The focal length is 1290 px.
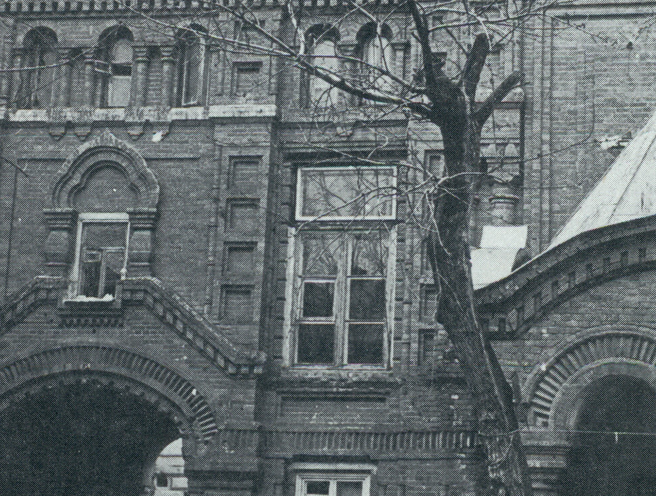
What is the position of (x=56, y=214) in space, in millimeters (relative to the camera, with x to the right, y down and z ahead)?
(-3271, -407, 15536)

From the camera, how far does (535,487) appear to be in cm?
1137

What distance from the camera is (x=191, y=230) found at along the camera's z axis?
1536 cm

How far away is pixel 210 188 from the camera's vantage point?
15.4 m

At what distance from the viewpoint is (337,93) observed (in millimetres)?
15740

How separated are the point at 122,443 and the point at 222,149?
4036 millimetres

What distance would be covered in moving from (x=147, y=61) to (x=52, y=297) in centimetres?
313

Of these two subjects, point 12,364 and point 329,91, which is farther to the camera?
point 12,364

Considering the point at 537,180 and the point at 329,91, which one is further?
the point at 537,180

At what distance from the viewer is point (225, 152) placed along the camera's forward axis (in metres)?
15.4

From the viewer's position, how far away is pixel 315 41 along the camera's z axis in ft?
34.1

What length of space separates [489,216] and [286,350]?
286 centimetres

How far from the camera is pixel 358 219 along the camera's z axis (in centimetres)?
1495

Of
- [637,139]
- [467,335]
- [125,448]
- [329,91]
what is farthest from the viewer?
[125,448]

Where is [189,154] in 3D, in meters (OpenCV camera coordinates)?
(-1.66, -1.12, 15.51)

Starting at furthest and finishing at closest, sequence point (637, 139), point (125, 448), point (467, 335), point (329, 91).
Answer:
point (125, 448)
point (637, 139)
point (329, 91)
point (467, 335)

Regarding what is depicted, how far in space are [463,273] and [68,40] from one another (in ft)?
28.9

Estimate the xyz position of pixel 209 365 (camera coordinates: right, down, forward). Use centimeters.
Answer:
(-136, 135, 1481)

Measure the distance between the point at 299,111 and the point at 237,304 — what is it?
2448mm

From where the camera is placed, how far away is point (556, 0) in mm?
13776

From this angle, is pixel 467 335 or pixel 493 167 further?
pixel 493 167

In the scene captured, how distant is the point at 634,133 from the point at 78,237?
6.68 metres

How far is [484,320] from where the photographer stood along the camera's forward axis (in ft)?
38.5
